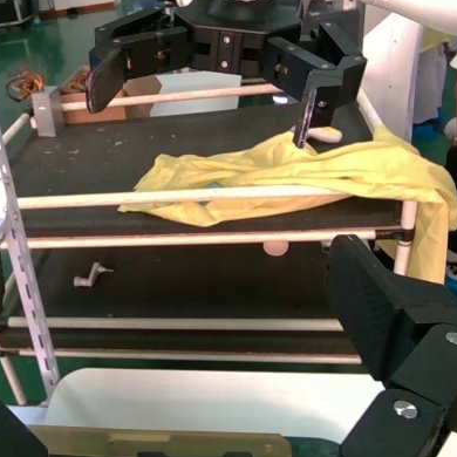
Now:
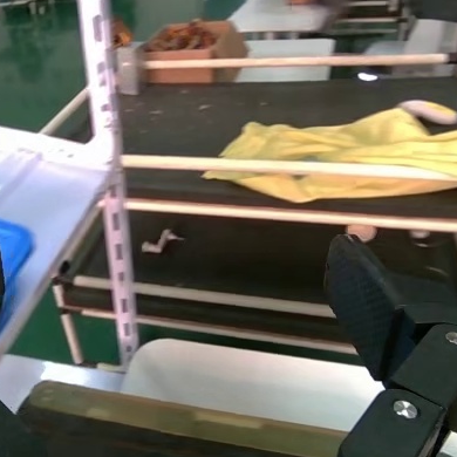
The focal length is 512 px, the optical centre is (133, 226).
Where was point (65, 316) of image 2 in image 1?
[3, 359]
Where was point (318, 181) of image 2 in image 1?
[221, 205]
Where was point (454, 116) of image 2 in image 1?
[337, 135]
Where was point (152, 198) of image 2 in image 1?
[72, 235]
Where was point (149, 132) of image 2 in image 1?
[67, 172]
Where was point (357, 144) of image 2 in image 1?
[255, 168]
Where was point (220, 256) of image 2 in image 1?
[148, 282]
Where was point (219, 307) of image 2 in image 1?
[150, 332]
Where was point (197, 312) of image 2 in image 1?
[129, 339]
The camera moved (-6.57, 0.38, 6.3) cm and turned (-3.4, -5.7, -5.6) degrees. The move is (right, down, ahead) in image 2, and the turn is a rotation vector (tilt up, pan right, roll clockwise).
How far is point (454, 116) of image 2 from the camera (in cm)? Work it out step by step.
Match in image 1: (337, 135)
Lens distortion: small
Corrected for the turn = (337, 135) rotated by (3.4, 5.7, 5.6) degrees = (412, 122)
Disparity in x = 412 - 454 = -42 px
Pixels from centre = 412 - 133 = 279 px
Depth = (focal length × move right - pixels from centre × move ahead) / disparity = (512 × (-6.57) - 279 × 6.3) / (-42) = (-3363.84 - 1757.7) / (-42) = -5121.54 / (-42) = 121.9 cm
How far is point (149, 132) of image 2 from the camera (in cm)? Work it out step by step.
Match in image 1: (67, 172)
Lens distortion: small
Corrected for the turn = (67, 172) rotated by (3.4, 5.7, 5.6) degrees = (125, 138)
Disparity in x = 125 - 149 = -24 px
Pixels from centre = 125 - 133 = -8 px
Depth = (focal length × move right - pixels from centre × move ahead) / disparity = (512 × (-6.57) - (-8) × 6.3) / (-24) = (-3363.84 - (-50.4)) / (-24) = -3313.44 / (-24) = 138.1 cm
